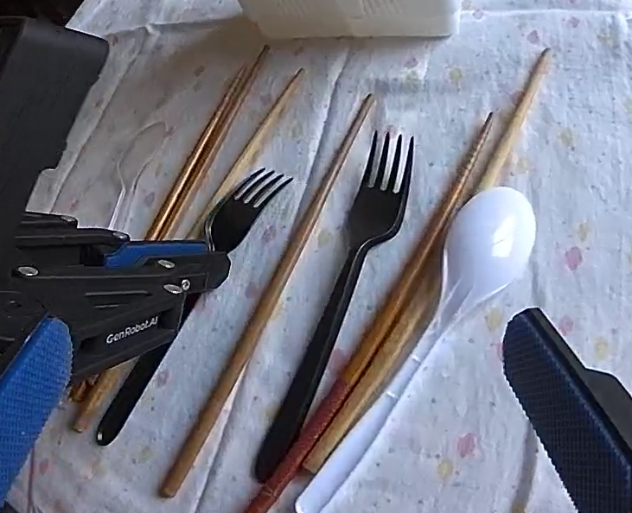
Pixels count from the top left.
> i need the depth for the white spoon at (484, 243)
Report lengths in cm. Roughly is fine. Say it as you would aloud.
twenty-two centimetres
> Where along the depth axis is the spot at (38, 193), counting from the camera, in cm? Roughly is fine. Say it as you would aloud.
thirty-four centimetres
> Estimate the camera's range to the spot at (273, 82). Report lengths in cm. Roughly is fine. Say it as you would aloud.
thirty centimetres
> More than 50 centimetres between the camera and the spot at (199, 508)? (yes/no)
no
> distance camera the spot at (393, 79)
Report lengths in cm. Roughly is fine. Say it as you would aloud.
twenty-seven centimetres
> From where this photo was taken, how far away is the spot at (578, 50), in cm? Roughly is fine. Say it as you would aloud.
twenty-four centimetres
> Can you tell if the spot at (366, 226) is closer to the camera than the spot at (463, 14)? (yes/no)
yes
